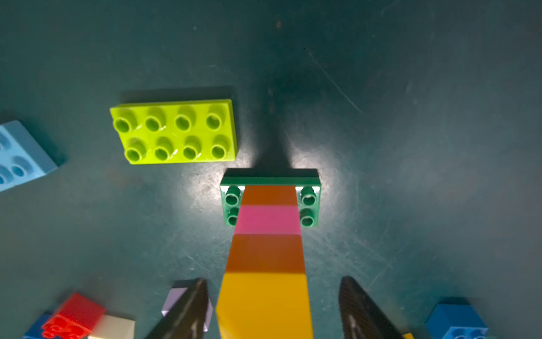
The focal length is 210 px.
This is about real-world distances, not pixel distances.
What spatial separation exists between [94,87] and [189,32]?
2.49 inches

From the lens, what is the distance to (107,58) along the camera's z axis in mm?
112

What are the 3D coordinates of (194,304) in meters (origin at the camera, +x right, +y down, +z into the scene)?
(-0.030, 0.049, 0.083)

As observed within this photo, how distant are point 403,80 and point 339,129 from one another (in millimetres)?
39

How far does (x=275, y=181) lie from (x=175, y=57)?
3.34 inches

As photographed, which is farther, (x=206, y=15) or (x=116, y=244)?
(x=116, y=244)

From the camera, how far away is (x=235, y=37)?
4.24 inches

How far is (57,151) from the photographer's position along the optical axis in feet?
0.447

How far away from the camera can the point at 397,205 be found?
0.152 m

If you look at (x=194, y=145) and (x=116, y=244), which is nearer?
(x=194, y=145)

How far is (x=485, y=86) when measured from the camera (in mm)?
117

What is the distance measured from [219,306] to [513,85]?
0.175 metres

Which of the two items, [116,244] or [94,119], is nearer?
[94,119]

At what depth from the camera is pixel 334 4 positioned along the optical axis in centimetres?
10.1

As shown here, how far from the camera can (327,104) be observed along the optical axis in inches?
4.78

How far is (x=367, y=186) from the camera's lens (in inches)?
5.71

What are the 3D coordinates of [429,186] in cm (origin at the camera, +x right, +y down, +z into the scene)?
(10.5, 1.0, 14.5)
